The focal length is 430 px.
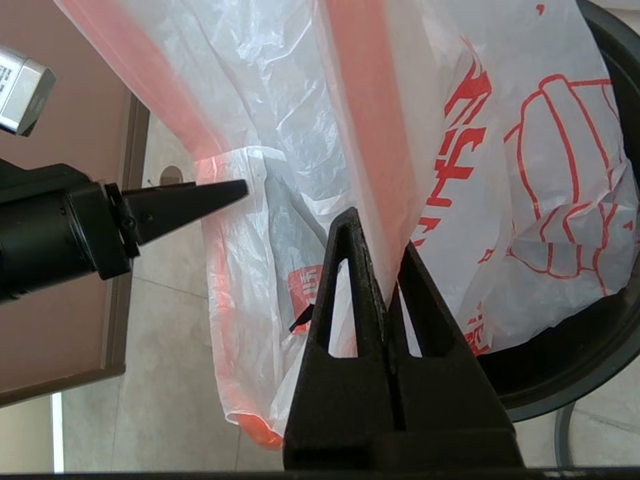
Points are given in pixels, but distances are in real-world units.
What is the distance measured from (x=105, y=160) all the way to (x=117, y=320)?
296mm

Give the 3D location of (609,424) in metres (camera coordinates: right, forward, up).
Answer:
(0.289, 0.409, -0.185)

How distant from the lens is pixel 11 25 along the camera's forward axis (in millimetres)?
606

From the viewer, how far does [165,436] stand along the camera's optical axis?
75.6 cm

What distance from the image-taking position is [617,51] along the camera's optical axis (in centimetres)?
19.8

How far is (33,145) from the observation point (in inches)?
25.66

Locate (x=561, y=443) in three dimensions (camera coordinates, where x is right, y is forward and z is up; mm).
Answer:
(249, 425, -211)

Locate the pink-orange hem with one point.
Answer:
[370, 98]

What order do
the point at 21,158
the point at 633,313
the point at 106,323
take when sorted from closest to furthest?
the point at 633,313 < the point at 21,158 < the point at 106,323

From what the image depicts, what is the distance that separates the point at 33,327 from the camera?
0.683 metres

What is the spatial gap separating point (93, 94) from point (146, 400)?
548 millimetres

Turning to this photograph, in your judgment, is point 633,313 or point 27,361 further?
point 27,361

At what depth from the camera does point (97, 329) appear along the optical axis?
77.4 cm

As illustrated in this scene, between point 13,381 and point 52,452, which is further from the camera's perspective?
point 52,452

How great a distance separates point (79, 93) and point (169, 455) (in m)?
0.635

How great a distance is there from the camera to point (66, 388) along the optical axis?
2.459 ft

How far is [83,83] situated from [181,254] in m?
0.320

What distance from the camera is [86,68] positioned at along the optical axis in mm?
701
